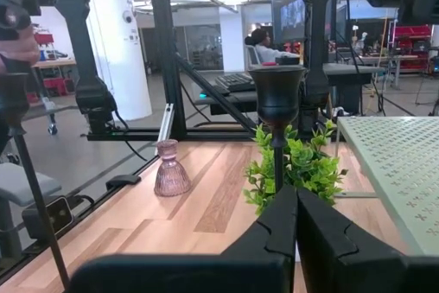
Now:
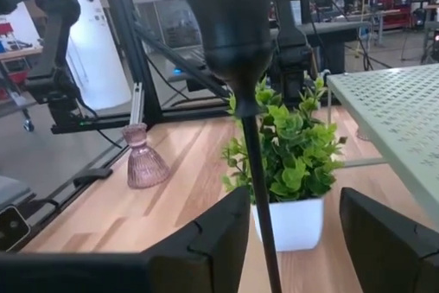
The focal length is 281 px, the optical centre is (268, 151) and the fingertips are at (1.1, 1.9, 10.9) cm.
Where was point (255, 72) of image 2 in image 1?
[286, 121]
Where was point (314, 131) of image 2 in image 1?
[321, 162]
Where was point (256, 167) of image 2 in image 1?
[279, 186]
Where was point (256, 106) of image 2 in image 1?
[283, 141]
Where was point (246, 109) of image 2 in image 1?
[277, 143]
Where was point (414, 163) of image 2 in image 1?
[392, 192]
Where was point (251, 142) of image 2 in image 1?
[279, 167]
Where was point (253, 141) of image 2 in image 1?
[280, 166]
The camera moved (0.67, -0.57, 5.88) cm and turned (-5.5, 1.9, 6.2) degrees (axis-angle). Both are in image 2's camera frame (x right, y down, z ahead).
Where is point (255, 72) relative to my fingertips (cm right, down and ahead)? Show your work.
Same point in image 1: (286, 121)
Lens distortion: small
Corrected for the turn = (286, 121) rotated by (5.5, -1.9, -6.2) degrees = (272, 92)
Parallax in y = 92 - 72 = 20 px
Pixels from centre = 92 - 151 = -59 px
Depth = (focal length * move down - pixels from centre * move ahead) / parallax = (281 * (-0.57) - (-59) * 5.88) / 20 = (-160.17 - (-346.92)) / 20 = 186.75 / 20 = 9.3 cm
Right of the camera = (x - centre x) * depth / focal length = (255 - 268) * 9.3 / 281 = -0.4 cm
Down from the camera = (y - centre y) * depth / focal length = (72 - 151) * 9.3 / 281 = -2.6 cm
Offset = (right, down, depth) - fingertips = (-0.4, -2.6, 9.3) - (1.1, 1.9, 10.9) = (-1.5, -4.5, -1.6) cm
Would closing now pinch that exact spot? no
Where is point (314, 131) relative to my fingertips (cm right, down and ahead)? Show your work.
Same point in image 1: (321, 162)
Lens distortion: small
Corrected for the turn = (321, 162) rotated by (5.5, -1.9, -6.2) degrees = (311, 130)
Parallax in x = 311 - 314 = -3 px, too small to triangulate
Depth ≈ 22.5 cm
Right of the camera = (x - centre x) * depth / focal length = (314 - 268) * 22.5 / 281 = 3.7 cm
Down from the camera = (y - centre y) * depth / focal length = (131 - 151) * 22.5 / 281 = -1.6 cm
Offset = (right, down, depth) - fingertips = (3.7, -1.6, 22.5) - (1.1, 1.9, 10.9) = (2.6, -3.5, 11.6) cm
Would closing now pinch that exact spot? no
